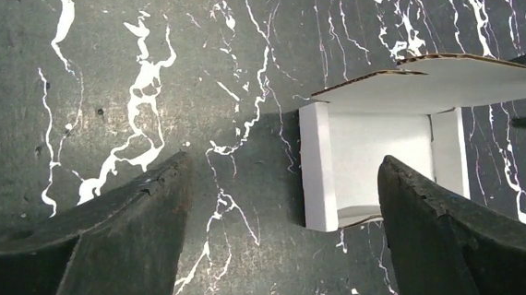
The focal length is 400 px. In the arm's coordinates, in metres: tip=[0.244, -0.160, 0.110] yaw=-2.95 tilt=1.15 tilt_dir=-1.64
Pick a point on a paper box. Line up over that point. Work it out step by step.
Paper box: pixel (364, 121)
Where the gripper would land: (202, 176)
Gap right in the image: about 0.118 m
Gap up in the image: about 0.043 m
Image right, in the arm's axes = (cos(yaw), sin(yaw)) = (cos(-2.95), sin(-2.95)) = (-0.982, -0.190)
Image up, in the arm's axes = (-sin(yaw), cos(yaw)) = (0.190, -0.982)
Move = gap right * image right + gap up * image up = 0.118 * (-0.982, -0.190) + 0.043 * (0.190, -0.982) = (-0.108, -0.065) m
Goal = tip + move = (0.244, -0.160) + (-0.108, -0.065) = (0.136, -0.225) m
Length of the move = sqrt((-0.108)^2 + (-0.065)^2) = 0.126 m
Lined up to begin with (within 0.02 m)? 0.126 >= 0.02, so no
